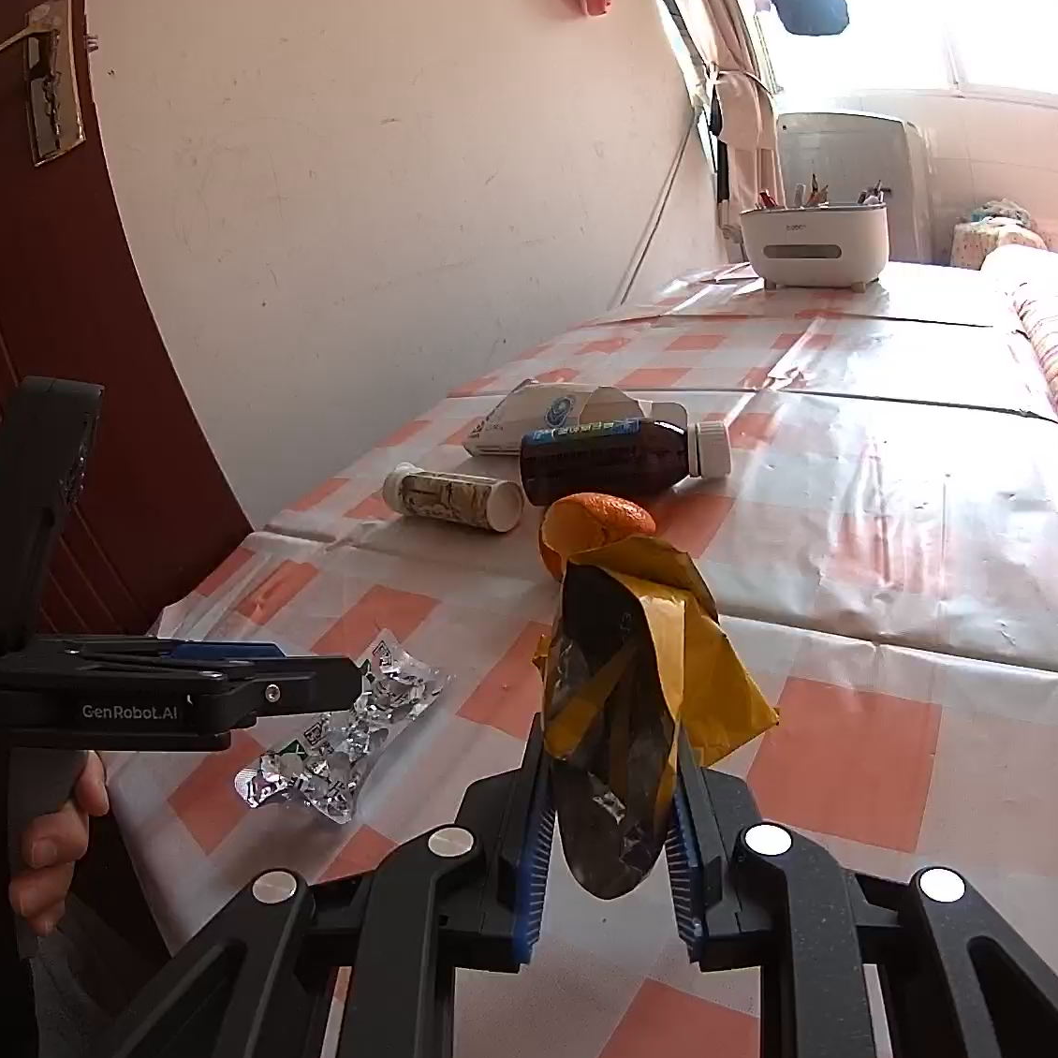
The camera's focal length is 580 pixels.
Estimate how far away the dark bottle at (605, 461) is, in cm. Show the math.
Real size ≈ 11.1 cm
Opposite edges: (520, 471), (729, 448)
Size in pixels = sqrt((729 - 520)^2 + (471 - 448)^2) = 210 px
Distance = focal length * real size / size in pixels = 580 * 11.1 / 210 = 30.7 cm
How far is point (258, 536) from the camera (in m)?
0.416
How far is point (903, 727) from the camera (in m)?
0.163
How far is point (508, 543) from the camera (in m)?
0.308
